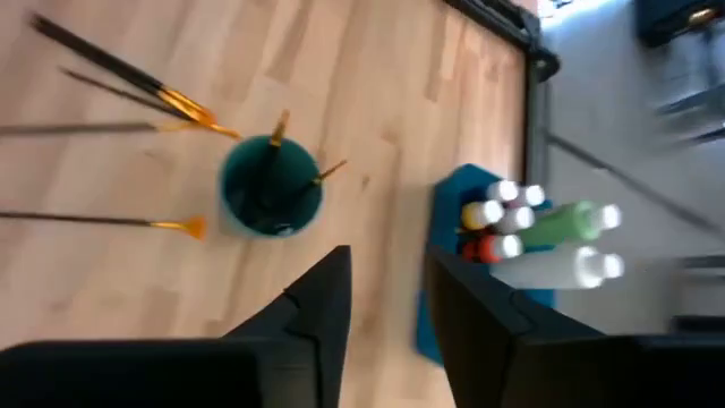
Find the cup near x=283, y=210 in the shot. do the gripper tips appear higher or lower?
In the shot, the gripper tips appear lower than the cup near x=283, y=210.

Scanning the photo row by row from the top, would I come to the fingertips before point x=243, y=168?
No.

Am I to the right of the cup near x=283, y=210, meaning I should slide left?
Yes.

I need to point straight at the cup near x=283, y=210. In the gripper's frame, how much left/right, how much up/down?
The sideways and vertical offset from the gripper's axis to the cup near x=283, y=210 is 8.3 cm to the left and 7.4 cm down.

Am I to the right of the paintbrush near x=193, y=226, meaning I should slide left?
Yes.

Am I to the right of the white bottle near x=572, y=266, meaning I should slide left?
No.

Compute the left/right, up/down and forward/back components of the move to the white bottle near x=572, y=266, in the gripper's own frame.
Move 24.0 cm to the right, 16.9 cm down and 28.3 cm forward.

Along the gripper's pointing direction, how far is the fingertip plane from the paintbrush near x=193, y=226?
I'd say 24.6 cm.

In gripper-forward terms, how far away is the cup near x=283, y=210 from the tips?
22.5 cm more.

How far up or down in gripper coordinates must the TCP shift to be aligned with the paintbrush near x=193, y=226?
The up/down offset of the paintbrush near x=193, y=226 from the tool axis, in the tool frame, is 10.0 cm down.

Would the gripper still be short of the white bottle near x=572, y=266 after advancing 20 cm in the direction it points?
Yes.

